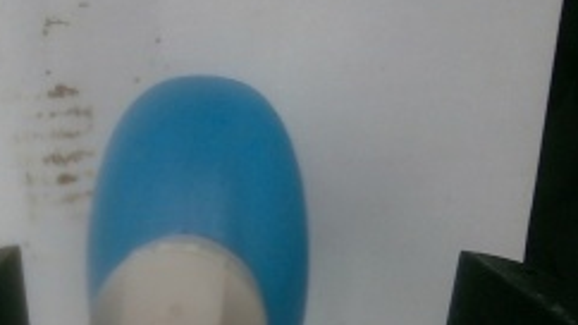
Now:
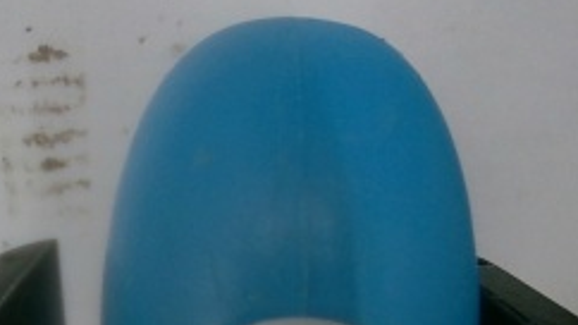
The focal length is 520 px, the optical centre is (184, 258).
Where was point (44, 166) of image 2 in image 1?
[59, 180]
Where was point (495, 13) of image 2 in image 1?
[416, 55]
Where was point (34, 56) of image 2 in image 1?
[52, 93]
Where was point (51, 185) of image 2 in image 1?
[64, 195]
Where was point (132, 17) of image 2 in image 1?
[129, 63]
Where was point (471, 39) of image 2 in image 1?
[398, 76]
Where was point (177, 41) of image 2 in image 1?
[165, 81]
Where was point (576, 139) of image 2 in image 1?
[489, 155]
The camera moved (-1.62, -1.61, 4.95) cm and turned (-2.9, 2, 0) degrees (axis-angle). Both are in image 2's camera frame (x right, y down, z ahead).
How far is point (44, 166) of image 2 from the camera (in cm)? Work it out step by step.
Same point in image 1: (59, 180)
Lens distortion: small
Without the rotation = (59, 180) rotated by (2.9, -2, 0) degrees = (38, 152)
Parallax in y = 152 - 166 = -14 px
Pixels from centre = 152 - 258 = -106 px
Depth = (focal length * move down - pixels from centre * move ahead) / parallax = (520 * (-1.61) - (-106) * 4.95) / (-14) = (-837.2 - (-524.7)) / (-14) = -312.5 / (-14) = 22.3 cm
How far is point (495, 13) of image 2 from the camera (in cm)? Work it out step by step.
Same point in image 1: (416, 55)
Lens distortion: small
Without the rotation = (416, 55) rotated by (2.9, -2, 0) degrees = (399, 27)
Parallax in x = 399 - 495 = -96 px
Pixels from centre = 399 - 184 = 215 px
Depth = (focal length * move right - pixels from centre * move ahead) / parallax = (520 * (-1.62) - 215 * 4.95) / (-96) = (-842.4 - 1064.25) / (-96) = -1906.65 / (-96) = 19.9 cm
